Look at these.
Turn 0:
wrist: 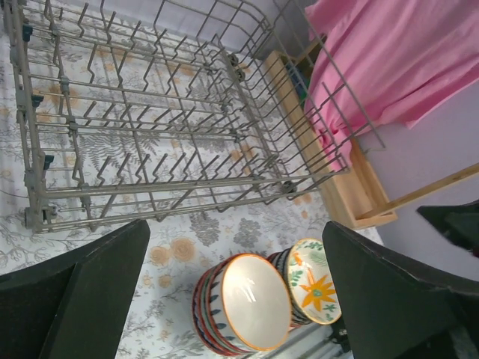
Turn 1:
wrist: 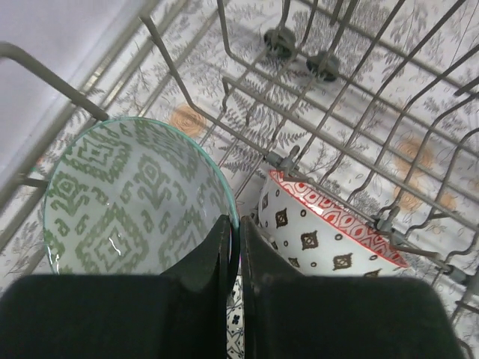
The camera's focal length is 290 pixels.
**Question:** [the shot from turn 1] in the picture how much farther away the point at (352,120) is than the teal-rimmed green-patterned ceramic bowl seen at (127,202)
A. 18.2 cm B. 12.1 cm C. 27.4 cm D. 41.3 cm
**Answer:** B.

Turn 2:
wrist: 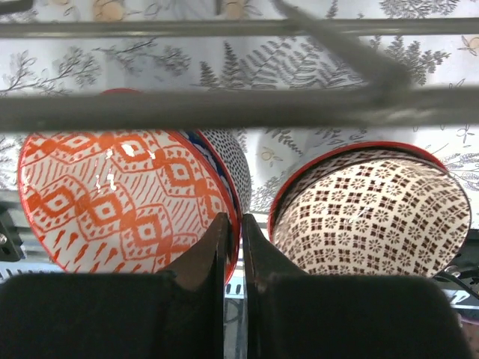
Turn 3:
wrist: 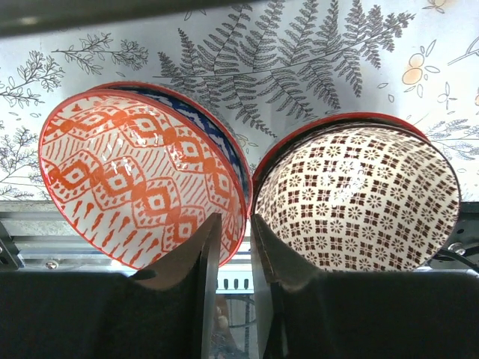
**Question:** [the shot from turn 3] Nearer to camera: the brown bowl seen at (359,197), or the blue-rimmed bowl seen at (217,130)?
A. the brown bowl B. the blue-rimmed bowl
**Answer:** B.

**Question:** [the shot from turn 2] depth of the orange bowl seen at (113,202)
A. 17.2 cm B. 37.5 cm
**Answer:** A.

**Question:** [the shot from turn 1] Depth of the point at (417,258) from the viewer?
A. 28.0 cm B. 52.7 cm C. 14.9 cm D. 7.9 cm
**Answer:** A.

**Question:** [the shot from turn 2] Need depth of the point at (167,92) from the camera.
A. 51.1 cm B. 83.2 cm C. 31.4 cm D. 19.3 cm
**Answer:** D.

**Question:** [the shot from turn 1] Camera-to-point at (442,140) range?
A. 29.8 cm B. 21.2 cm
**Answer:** A.

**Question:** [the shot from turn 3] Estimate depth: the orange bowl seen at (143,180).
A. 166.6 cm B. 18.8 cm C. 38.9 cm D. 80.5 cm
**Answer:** B.

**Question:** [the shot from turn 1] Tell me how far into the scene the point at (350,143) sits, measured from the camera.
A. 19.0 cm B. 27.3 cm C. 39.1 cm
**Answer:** B.

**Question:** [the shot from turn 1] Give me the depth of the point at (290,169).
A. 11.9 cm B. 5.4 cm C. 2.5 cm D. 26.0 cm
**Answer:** D.

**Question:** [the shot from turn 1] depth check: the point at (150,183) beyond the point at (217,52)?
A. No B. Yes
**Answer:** A.

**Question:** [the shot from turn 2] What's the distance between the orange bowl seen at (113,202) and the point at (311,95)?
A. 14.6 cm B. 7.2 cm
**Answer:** A.

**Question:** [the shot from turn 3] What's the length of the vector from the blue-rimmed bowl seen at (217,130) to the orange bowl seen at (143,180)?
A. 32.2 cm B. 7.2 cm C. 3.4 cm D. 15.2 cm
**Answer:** B.

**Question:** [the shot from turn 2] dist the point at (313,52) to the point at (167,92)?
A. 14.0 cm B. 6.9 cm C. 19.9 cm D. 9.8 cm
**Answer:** D.

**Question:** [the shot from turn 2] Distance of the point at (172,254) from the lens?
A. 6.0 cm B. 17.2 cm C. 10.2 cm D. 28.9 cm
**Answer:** B.

